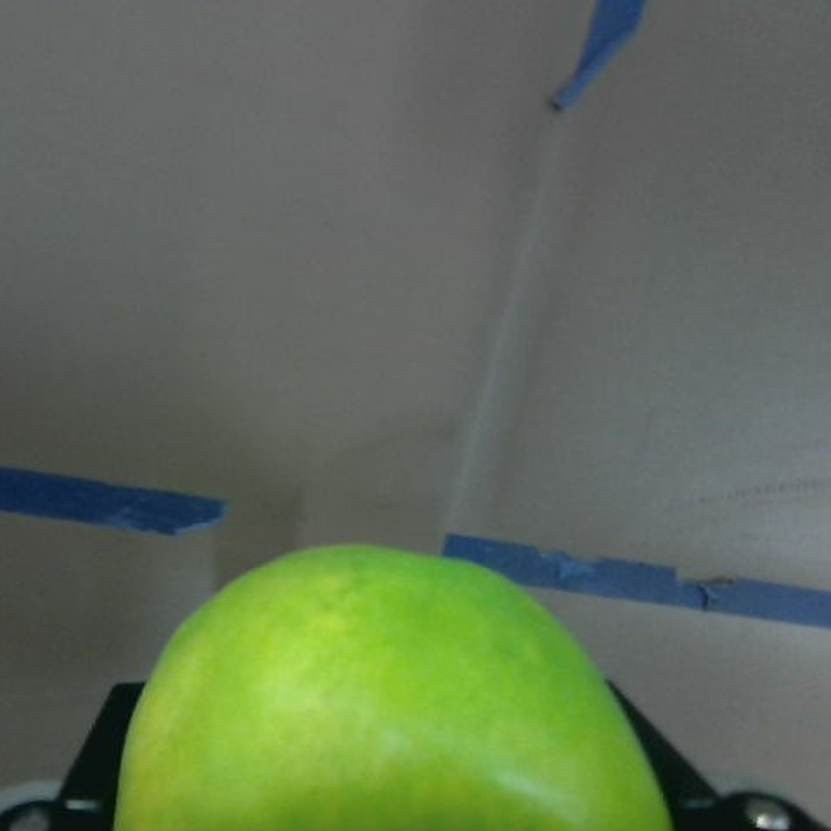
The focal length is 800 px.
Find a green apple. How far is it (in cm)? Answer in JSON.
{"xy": [359, 688], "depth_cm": 12.7}
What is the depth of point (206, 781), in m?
0.126
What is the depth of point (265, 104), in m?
0.155
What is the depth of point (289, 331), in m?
0.167
